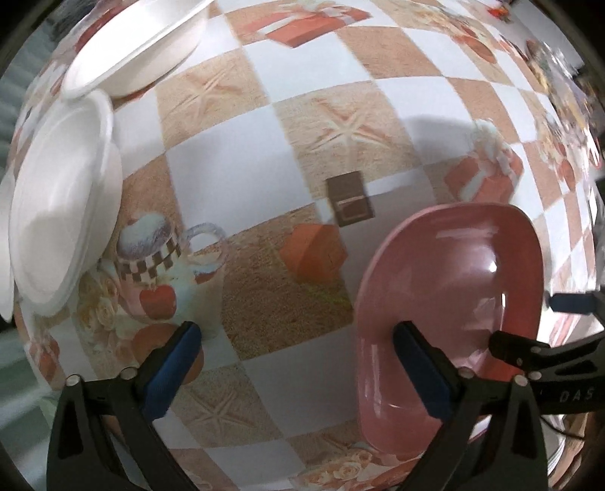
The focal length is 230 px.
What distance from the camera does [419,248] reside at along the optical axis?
0.121 metres

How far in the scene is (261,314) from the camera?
0.133m

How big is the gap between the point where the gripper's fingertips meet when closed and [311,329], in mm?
11

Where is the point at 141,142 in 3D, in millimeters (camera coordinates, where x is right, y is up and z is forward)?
(-120, 88, 133)

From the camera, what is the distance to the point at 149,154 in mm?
134

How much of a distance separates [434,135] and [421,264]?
9.8 cm

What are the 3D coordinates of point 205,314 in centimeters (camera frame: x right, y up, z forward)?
(-5.8, -3.6, 13.3)

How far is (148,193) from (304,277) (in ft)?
0.397

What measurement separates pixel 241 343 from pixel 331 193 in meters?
0.106

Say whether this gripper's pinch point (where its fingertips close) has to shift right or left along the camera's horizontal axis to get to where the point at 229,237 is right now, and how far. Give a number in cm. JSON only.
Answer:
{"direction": "left", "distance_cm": 4.1}

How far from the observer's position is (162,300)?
0.133m

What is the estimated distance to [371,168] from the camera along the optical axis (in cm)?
13.3

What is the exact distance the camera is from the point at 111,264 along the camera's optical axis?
133mm

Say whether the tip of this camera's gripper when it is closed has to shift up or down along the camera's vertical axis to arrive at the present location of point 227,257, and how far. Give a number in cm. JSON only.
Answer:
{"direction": "up", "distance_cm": 3.4}

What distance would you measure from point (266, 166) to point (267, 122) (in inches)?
1.31

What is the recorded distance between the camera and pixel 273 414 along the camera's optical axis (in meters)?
0.133

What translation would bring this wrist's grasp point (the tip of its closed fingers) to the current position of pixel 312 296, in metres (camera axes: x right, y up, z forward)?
(0.008, 0.012, 0.002)

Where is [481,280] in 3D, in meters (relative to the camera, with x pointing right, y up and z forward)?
(0.123, -0.016, 0.121)

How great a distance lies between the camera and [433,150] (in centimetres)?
13.3

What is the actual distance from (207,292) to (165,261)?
0.119 feet

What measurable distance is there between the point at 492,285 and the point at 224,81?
0.247 m

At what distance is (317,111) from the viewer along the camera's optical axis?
5.28 inches
